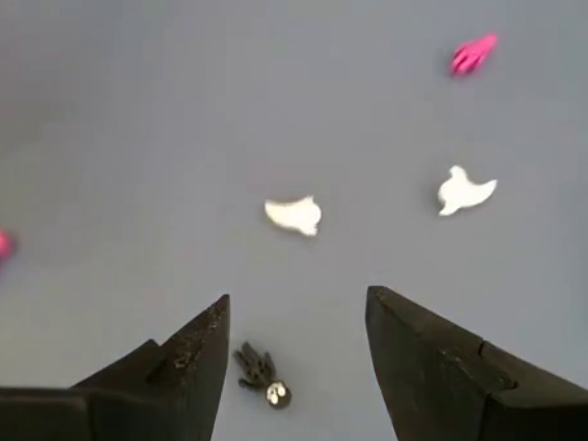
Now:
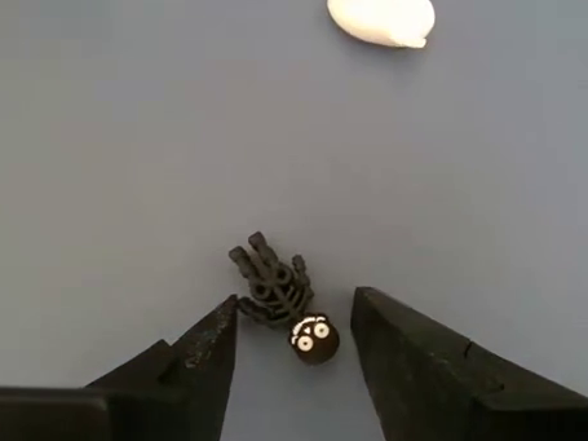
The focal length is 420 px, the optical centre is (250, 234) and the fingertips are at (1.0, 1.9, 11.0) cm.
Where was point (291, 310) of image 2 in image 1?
[265, 383]
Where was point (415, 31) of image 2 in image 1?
[311, 227]
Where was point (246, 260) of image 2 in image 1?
[241, 358]
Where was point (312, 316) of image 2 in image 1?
[276, 382]
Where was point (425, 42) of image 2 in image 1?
[316, 230]
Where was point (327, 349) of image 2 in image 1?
[285, 401]
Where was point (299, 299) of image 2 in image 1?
[269, 375]
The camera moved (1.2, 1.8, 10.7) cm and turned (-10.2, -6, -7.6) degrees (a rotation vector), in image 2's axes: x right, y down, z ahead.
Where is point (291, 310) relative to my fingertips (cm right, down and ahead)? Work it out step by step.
Same point in image 1: (265, 383)
Lens distortion: small
Without the rotation = (265, 383) rotated by (10.2, 6, 7.6) degrees = (293, 307)
Disparity in y = 307 − 310 = -3 px, too small to triangulate
Depth by eye ≈ 9.8 cm
Right of the camera = (x − centre x) × depth ÷ focal length = (291 − 250) × 9.8 ÷ 420 = 1.0 cm
Down from the camera = (y − centre y) × depth ÷ focal length = (310 − 234) × 9.8 ÷ 420 = 1.8 cm
From the fingertips = (right, down, depth) − fingertips = (1.0, 1.8, 9.8) − (1.0, 1.9, 11.0) = (0.0, -0.1, -1.2) cm
Between the fingers? yes
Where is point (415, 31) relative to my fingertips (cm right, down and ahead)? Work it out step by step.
Same point in image 1: (311, 227)
Lens distortion: small
Without the rotation = (311, 227) rotated by (10.2, 6, 7.6) degrees = (364, 162)
Disparity in y = 162 − 31 = 131 px
Pixels from centre = 162 − 234 = -72 px
Depth = (focal length × move down − pixels from centre × move ahead) ÷ disparity = (420 × 1.8 − (-72) × 10.7) ÷ 131 = (756 − (-770.4)) ÷ 131 = 1526.4 ÷ 131 = 11.7 cm
Right of the camera = (x − centre x) × depth ÷ focal length = (415 − 250) × 11.7 ÷ 420 = 4.6 cm
Down from the camera = (y − centre y) × depth ÷ focal length = (31 − 234) × 11.7 ÷ 420 = -5.7 cm
From the fingertips = (right, down, depth) − fingertips = (4.6, -5.7, 11.7) − (1.0, 1.9, 11.0) = (3.6, -7.6, 0.7) cm
Between the fingers? no
